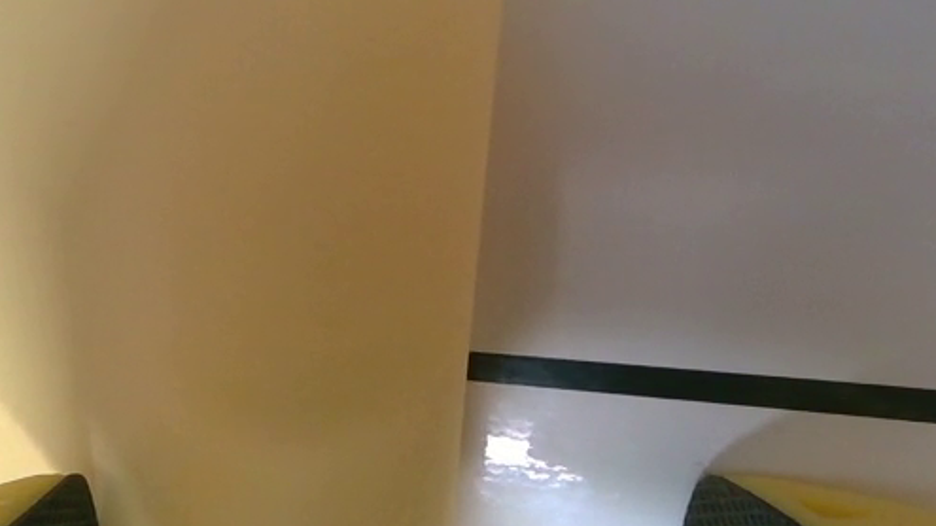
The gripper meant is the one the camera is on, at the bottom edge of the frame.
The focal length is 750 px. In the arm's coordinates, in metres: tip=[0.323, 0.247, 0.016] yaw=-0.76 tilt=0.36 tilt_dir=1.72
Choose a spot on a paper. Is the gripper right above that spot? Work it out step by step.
Paper: at (195, 59)
Where the gripper would land: (400, 504)
Gap right in the image ≈ -0.021 m
Gap up in the image ≈ 0.055 m
Image right, in the arm's axes = (cos(yaw), sin(yaw)) = (cos(-0.76), sin(-0.76)) = (0.725, -0.689)
Image up, in the arm's axes = (-sin(yaw), cos(yaw)) = (0.689, 0.725)
Move = gap right × image right + gap up × image up = -0.021 × (0.725, -0.689) + 0.055 × (0.689, 0.725) = (0.023, 0.054) m
Goal = tip + move = (0.323, 0.247) + (0.023, 0.054) = (0.346, 0.301) m
Length of the move = √(0.023² + 0.054²) = 0.059 m
Lined up (within 0.02 m)? 0.059 ≥ 0.02, so no
